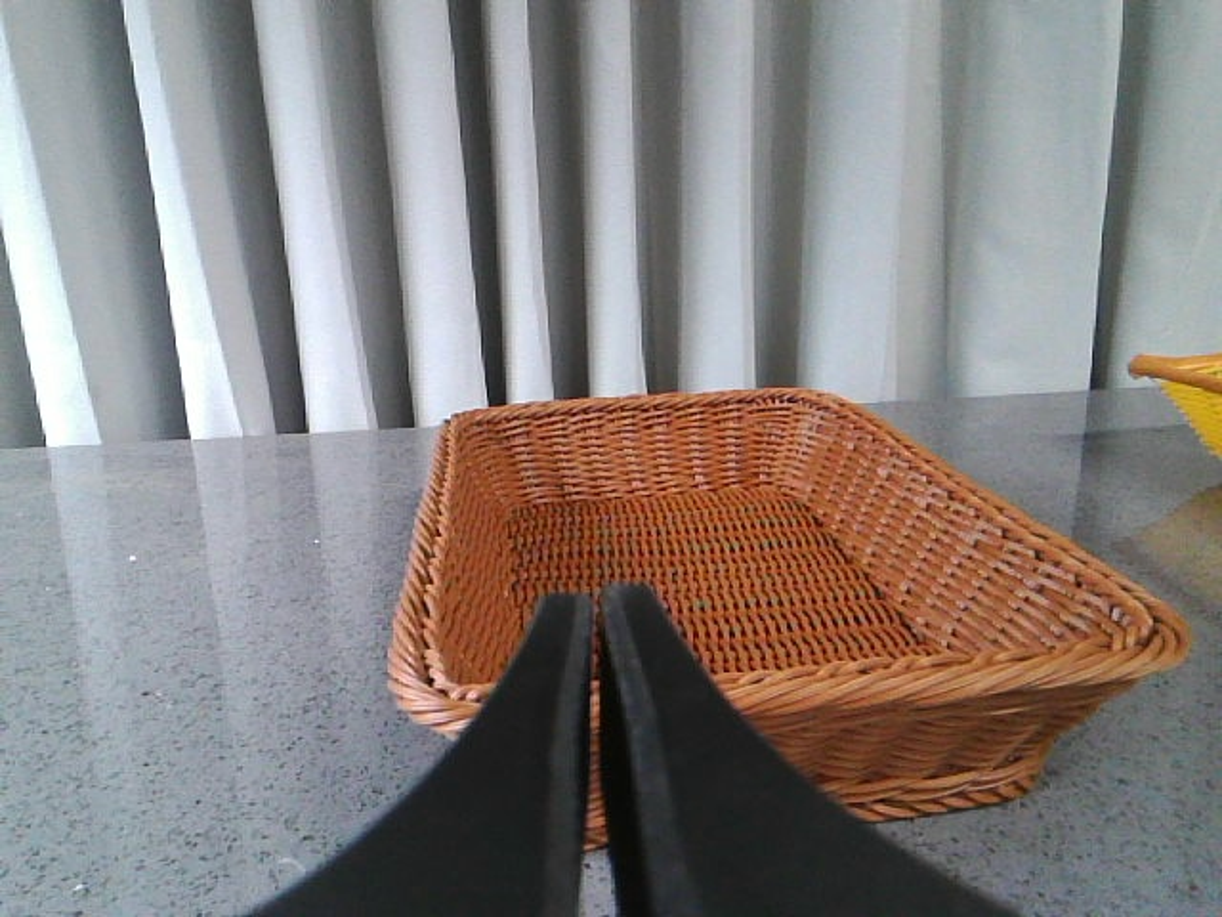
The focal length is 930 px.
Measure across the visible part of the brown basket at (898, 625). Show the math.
True size ≈ 26.2 cm
Opposite edges: (419, 519), (1160, 670)
Size in the image = √((1160 - 419)² + (670 - 519)²) = 756 px
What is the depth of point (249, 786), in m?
0.33
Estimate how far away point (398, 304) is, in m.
0.76
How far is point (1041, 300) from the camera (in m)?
0.76
